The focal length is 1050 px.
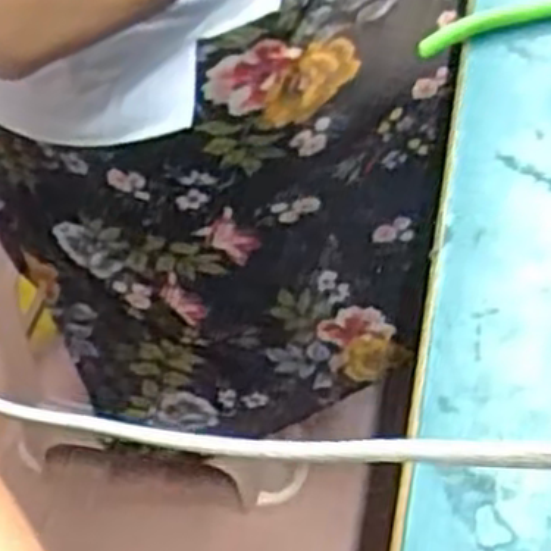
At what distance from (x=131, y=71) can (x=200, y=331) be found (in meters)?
0.291

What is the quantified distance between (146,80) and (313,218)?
0.622 ft

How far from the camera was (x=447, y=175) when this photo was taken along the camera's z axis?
47.5 centimetres

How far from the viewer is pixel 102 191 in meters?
0.870

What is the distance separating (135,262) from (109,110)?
7.02 inches

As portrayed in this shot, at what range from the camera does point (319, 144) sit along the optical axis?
2.674 ft

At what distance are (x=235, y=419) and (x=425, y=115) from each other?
1.352 ft

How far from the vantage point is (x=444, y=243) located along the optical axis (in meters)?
0.449

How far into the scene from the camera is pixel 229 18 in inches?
30.41

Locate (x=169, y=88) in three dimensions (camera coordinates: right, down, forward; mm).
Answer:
(-78, -138, 780)

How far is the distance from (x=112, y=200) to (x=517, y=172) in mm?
472

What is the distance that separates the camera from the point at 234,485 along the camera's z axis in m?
1.162

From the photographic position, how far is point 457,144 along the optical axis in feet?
1.590

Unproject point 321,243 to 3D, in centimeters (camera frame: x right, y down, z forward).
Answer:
(3.9, -2.8, 90.6)

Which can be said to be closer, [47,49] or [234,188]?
[47,49]

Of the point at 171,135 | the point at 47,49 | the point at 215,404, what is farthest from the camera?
the point at 215,404

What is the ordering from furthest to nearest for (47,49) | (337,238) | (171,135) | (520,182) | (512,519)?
(337,238), (171,135), (47,49), (520,182), (512,519)

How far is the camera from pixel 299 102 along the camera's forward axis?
783 millimetres

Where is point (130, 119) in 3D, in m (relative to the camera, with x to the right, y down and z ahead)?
(-0.109, -0.117, 0.794)

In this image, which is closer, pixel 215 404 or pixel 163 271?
pixel 163 271

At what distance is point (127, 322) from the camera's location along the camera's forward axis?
99.1 centimetres

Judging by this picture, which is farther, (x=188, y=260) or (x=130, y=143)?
(x=188, y=260)

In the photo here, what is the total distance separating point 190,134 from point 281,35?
0.101m
